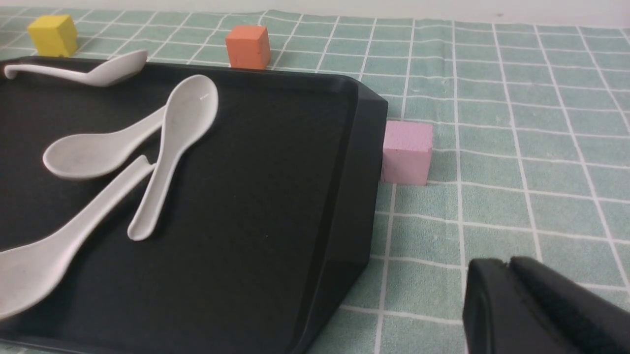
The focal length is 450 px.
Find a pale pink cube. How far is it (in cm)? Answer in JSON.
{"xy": [406, 152], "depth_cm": 31.8}
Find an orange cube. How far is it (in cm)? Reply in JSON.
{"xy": [247, 46], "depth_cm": 44.6}
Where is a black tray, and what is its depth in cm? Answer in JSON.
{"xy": [275, 207], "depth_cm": 32.0}
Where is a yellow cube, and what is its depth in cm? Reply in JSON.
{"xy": [53, 34], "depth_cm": 48.4}
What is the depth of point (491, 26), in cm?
53.5
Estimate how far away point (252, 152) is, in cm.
36.7
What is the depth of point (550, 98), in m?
0.416
